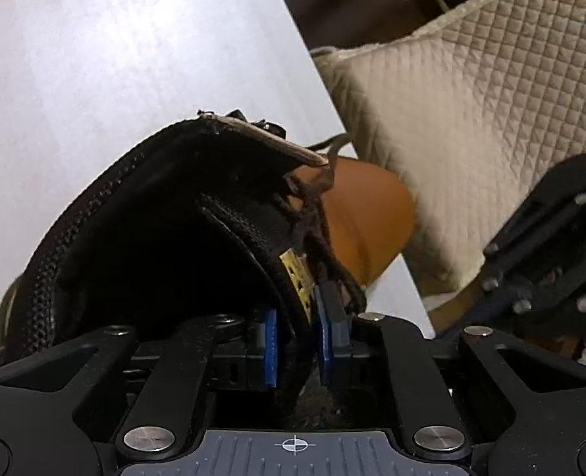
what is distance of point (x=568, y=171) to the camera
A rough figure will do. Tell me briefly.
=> The range from the camera to point (x=568, y=171) is 0.21 metres.
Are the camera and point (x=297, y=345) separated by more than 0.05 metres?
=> yes
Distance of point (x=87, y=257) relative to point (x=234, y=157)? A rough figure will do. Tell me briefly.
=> The direct distance between point (x=234, y=157) and point (x=87, y=257) works out to 0.04 metres.
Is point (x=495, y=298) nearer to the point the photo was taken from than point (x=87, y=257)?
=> no
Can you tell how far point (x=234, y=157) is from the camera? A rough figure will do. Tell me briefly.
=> Point (x=234, y=157) sits 0.12 metres from the camera.
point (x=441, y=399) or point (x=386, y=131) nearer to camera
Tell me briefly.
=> Of point (x=441, y=399) and point (x=386, y=131), the camera is closer to point (x=441, y=399).
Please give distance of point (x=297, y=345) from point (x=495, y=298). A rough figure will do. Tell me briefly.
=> The real-world distance between point (x=297, y=345) and point (x=495, y=298) is approximately 0.10 metres.
